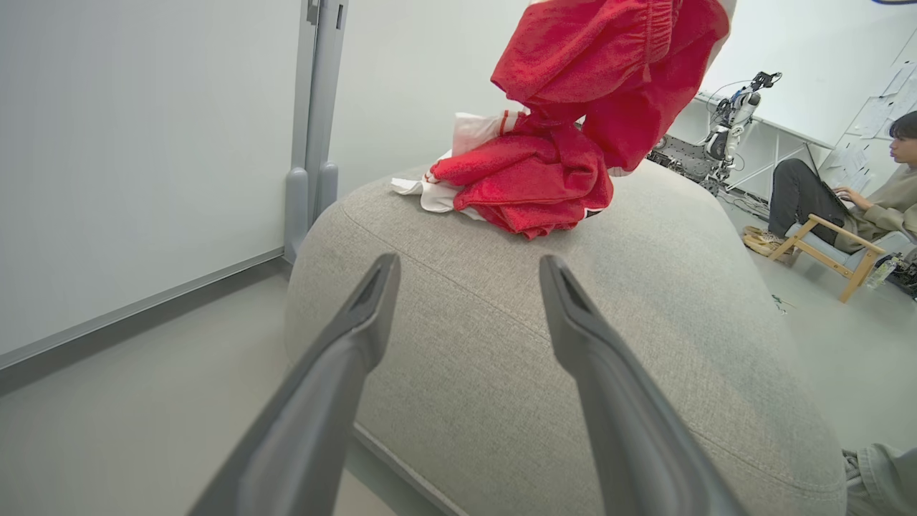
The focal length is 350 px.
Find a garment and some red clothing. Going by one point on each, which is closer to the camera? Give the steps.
Garment: at (804, 198), depth ~ 166.4 cm
Red clothing: at (603, 59), depth ~ 22.6 cm
Comparison: 22.6 < 166.4
Closer: red clothing
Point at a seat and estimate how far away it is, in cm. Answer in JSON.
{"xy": [851, 266], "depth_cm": 155.7}
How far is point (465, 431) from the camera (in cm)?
29.8
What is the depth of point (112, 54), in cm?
32.6
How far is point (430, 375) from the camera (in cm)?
30.1
